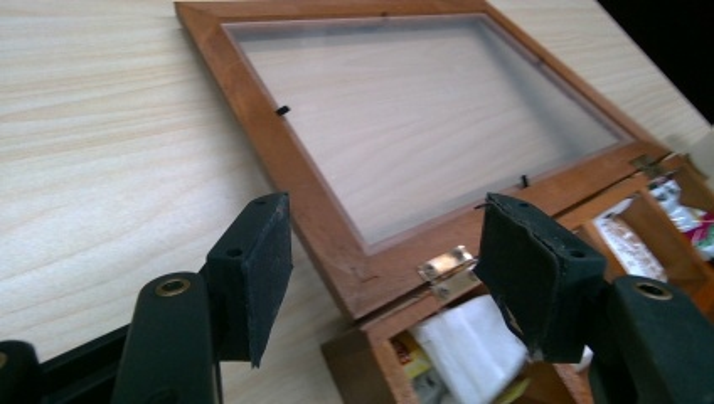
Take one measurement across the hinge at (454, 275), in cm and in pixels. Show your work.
True size ≈ 1.6 cm
Opposite edges: (440, 254), (464, 291)
Apparent size = √((464 − 440)² + (291 − 254)²) = 44 px
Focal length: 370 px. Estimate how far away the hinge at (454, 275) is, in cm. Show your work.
Distance from the camera = focal length × true size ÷ apparent size = 370 × 1.6 ÷ 44 = 13.5 cm
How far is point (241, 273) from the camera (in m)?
0.069
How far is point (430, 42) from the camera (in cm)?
29.0
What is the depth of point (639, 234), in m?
0.207
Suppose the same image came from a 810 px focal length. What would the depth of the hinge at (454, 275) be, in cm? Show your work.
Distance from the camera = focal length × true size ÷ apparent size = 810 × 1.6 ÷ 44 = 29.5 cm
